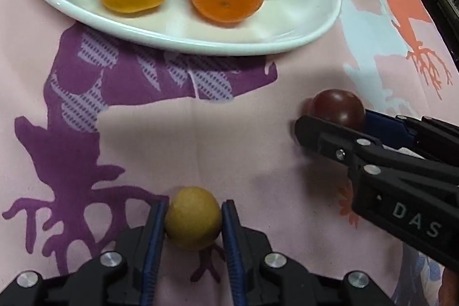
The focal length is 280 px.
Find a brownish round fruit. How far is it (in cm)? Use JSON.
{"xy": [192, 224], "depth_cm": 11.1}
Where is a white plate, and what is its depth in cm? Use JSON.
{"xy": [290, 18], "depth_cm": 18.7}
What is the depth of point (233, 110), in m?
0.156
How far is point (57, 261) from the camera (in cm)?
11.1
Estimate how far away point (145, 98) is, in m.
0.146
